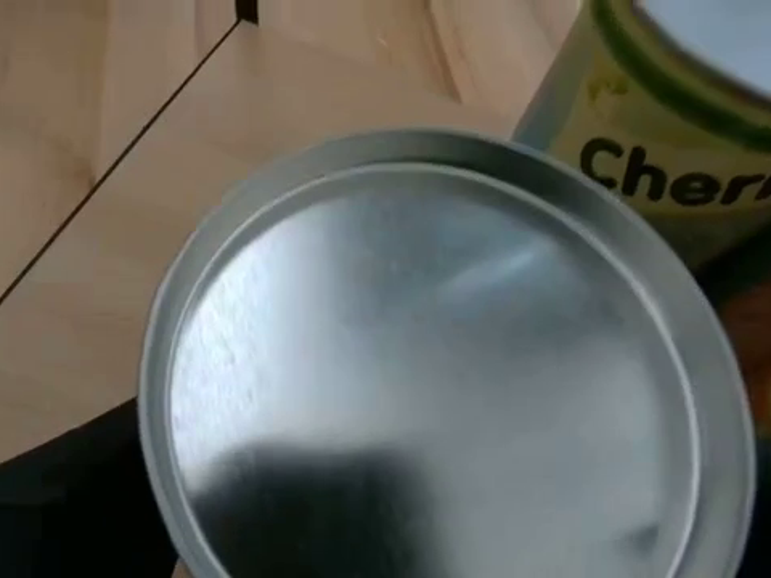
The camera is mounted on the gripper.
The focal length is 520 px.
Question: In the wrist view, how should the gripper be shifted to sit in line with the can near (680,73)?
(A) 0.047 meters right; 0.060 meters down
(B) 0.047 meters right; 0.060 meters up
(C) 0.047 meters left; 0.060 meters down
(D) 0.047 meters left; 0.060 meters up
Answer: B

